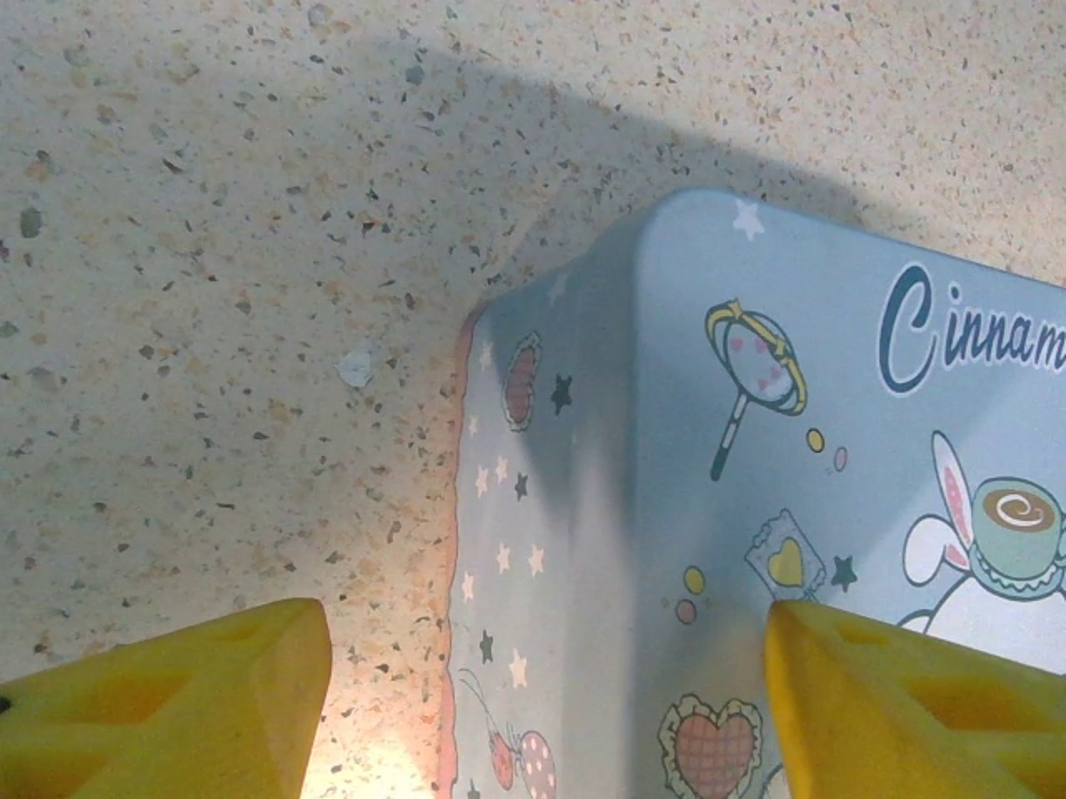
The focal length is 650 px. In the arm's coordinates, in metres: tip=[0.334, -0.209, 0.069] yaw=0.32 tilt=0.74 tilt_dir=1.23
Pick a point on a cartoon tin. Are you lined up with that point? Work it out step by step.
Cartoon tin: pixel (667, 433)
Spot straight below the gripper: (541, 636)
Gap right in the picture ≈ 0.009 m
Gap up in the picture ≈ 0.028 m
Picture right, in the arm's axes = (cos(yaw), sin(yaw)) = (cos(0.32), sin(0.32)) = (0.949, 0.315)
Picture up, in the arm's axes = (-sin(yaw), cos(yaw)) = (-0.315, 0.949)
Move = gap right × picture right + gap up × picture up = 0.009 × (0.949, 0.315) + 0.028 × (-0.315, 0.949) = (0.000, 0.029) m
Target = tip + move = (0.334, -0.209) + (0.000, 0.029) = (0.334, -0.180) m
Length of the move = √(0.000² + 0.029²) = 0.029 m
Lined up (within 0.02 m)? 0.029 ≥ 0.02, so no
